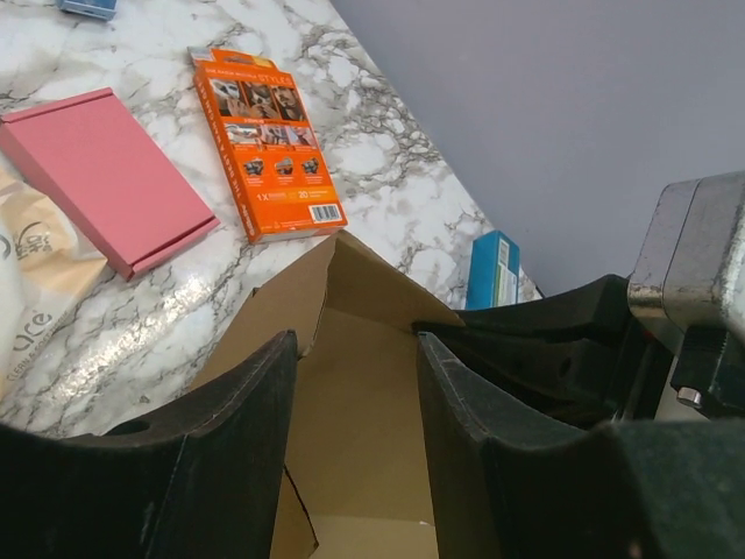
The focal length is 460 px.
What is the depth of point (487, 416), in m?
0.080
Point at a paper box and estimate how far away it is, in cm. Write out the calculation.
Position in the image: (82, 150)
Opposite edges: (44, 105), (169, 257)
Apparent size = √((169 - 44)² + (257 - 105)²) = 197 px
Actual size ≈ 13.2 cm
Distance = focal length · actual size / apparent size = 460 · 13.2 / 197 = 30.8 cm
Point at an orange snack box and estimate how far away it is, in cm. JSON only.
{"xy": [285, 197], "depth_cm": 41.6}
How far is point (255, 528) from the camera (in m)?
0.099
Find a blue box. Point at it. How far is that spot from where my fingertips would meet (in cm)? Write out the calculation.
Where the fingertips would meet: at (356, 342), depth ≈ 14.9 cm
Blue box: at (495, 256), depth ≈ 57.3 cm
Forward = object depth - fingertip depth = 57.3 - 14.9 = 42.4 cm
Right of the fingertips ≈ 15.7 cm
Down from the fingertips ≈ -5.4 cm
Total distance = √(forward² + right² + down²) = √(42.4² + 15.7² + (-5.4)²) = 45.5 cm
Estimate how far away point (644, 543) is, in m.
0.031
